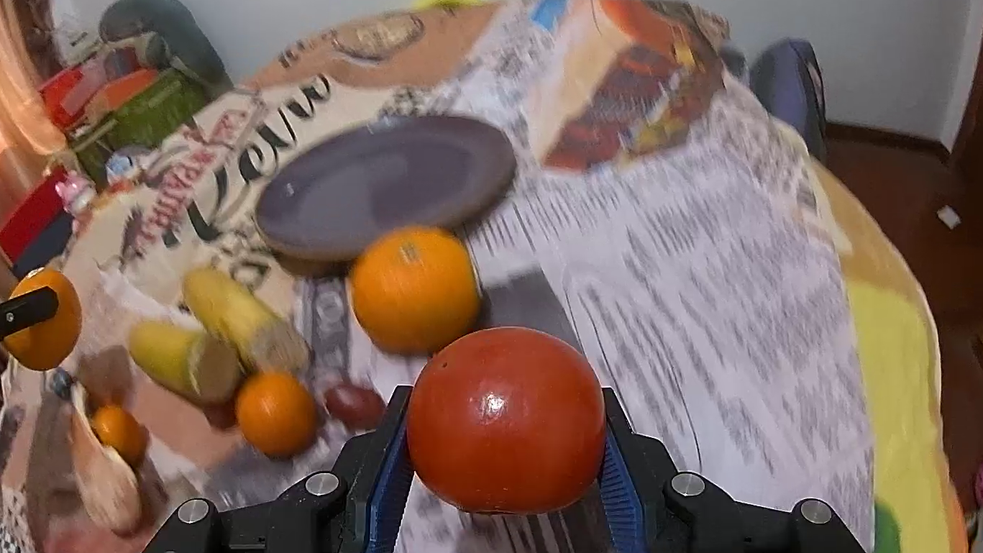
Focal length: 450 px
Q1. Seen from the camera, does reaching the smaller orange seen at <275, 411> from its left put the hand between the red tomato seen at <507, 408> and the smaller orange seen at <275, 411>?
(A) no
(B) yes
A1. (A)

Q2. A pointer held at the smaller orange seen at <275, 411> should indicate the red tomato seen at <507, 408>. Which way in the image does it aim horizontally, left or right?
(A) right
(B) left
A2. (A)

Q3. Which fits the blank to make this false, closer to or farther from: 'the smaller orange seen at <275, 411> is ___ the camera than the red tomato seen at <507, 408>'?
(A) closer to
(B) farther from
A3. (A)

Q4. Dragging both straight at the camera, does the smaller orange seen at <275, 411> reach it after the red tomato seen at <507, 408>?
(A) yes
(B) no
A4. (A)

